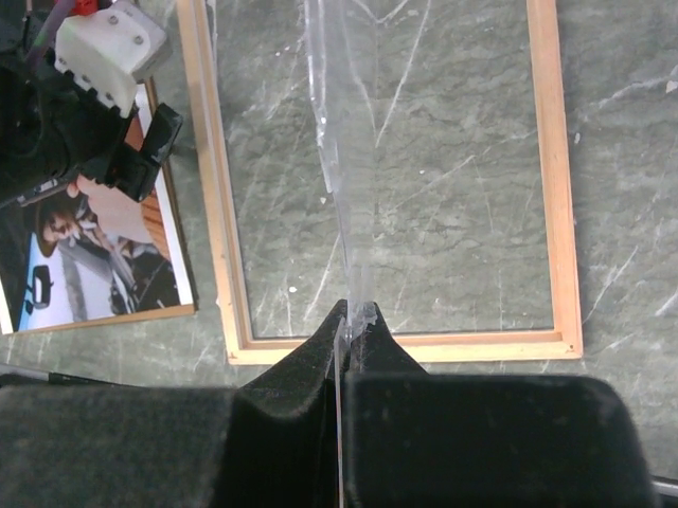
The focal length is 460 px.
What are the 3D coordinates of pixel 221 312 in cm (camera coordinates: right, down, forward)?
(-12.2, 6.2, 49.4)

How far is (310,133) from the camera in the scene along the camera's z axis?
438mm

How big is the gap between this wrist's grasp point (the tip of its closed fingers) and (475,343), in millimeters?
285

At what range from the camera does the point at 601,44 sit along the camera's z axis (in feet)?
1.12

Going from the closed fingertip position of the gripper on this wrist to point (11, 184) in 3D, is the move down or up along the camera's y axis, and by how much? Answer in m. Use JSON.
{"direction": "up", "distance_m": 0.064}

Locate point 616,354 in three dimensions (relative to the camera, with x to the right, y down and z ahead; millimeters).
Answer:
(231, 84, 364)

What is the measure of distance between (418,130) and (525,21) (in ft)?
0.40

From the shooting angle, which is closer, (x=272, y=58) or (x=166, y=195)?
(x=272, y=58)

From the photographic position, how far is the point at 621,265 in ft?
1.16

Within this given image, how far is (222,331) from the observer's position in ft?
1.65

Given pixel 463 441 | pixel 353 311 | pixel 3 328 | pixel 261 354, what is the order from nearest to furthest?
1. pixel 463 441
2. pixel 353 311
3. pixel 261 354
4. pixel 3 328

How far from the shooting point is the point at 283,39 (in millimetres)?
436

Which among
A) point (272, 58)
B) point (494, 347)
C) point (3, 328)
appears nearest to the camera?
point (494, 347)

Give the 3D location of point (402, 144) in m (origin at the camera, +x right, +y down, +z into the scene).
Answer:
(0.057, -0.098, 0.408)

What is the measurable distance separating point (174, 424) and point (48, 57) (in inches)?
16.21

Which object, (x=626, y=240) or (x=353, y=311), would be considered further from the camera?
(x=626, y=240)

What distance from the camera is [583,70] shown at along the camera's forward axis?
1.141 feet

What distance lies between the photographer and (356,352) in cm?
9.7

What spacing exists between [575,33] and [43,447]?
0.42 m

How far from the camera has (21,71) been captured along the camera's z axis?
27.7cm

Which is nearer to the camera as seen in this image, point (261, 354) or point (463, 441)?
point (463, 441)

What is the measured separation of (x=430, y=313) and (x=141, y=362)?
0.35 m

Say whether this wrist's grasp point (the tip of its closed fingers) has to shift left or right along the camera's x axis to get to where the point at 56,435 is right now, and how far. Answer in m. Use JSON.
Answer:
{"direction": "left", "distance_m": 0.026}

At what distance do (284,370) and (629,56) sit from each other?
0.38m

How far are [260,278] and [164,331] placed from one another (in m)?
0.14

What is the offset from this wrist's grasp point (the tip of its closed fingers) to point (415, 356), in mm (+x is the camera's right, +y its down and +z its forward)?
(65, 77, 273)

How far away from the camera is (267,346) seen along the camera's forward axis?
48.1 centimetres
